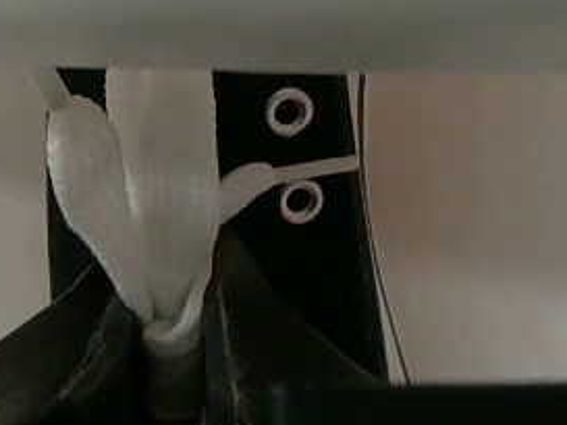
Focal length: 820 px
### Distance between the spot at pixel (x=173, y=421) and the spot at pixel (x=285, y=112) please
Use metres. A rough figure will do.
It's about 0.05 m.

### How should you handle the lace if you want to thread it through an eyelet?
Hold it close to its stiff tip and guide the tip in gently, without snagging the fabric.

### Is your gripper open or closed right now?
It's closed on the white lace.

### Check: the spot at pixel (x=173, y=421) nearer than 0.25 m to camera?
yep

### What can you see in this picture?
A white lace with narrow tips lies in front of a black strip with round metal eyelets, with dark gripper fingers at the bottom and a pale grey bar across the top.

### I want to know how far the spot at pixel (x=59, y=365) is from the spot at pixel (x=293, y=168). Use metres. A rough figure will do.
Approximately 0.06 m.

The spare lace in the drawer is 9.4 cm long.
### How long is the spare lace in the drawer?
The spare lace is 9.4 cm long.

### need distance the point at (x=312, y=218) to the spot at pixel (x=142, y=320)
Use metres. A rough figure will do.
Straight line: 0.05 m.

